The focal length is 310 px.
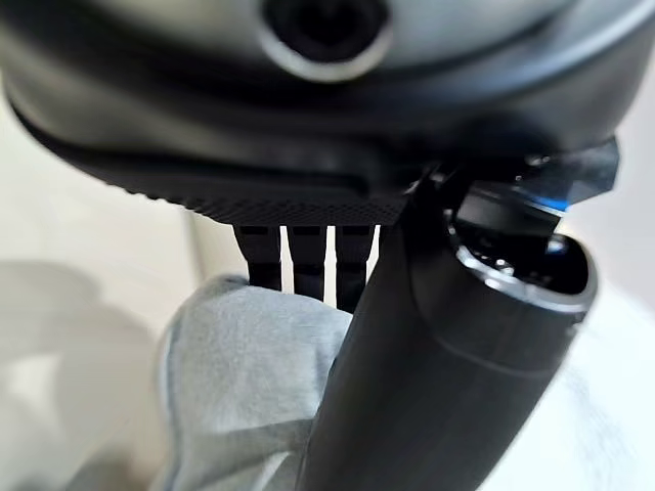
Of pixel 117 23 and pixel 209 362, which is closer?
pixel 117 23

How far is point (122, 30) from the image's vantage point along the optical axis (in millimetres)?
42

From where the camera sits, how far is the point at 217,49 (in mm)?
43

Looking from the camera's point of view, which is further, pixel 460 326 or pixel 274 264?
pixel 274 264

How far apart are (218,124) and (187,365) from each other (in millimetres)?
102

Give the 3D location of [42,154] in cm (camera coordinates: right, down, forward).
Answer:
(-22.1, -7.5, 22.6)

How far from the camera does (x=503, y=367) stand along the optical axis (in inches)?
2.20

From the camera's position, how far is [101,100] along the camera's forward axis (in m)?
0.048

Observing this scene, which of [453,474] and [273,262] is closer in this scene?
[453,474]

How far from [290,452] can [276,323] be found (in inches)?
1.61

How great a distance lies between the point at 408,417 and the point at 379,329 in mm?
19

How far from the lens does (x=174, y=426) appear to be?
0.112 m

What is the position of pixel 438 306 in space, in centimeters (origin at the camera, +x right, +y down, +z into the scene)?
(1.8, 0.9, 5.7)

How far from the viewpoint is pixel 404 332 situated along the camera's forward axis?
0.062m

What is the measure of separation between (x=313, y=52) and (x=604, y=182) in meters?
0.057

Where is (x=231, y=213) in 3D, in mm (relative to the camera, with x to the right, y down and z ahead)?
(-28, -11, 79)

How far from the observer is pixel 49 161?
0.230 m

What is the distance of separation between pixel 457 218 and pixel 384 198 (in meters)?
0.017

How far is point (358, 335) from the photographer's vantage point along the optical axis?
0.244ft

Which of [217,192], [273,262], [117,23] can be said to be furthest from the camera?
[273,262]

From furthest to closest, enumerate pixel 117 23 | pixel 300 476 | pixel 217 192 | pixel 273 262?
pixel 273 262 > pixel 300 476 > pixel 217 192 > pixel 117 23

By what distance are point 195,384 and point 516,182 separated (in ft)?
0.389

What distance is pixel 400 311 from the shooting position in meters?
0.063
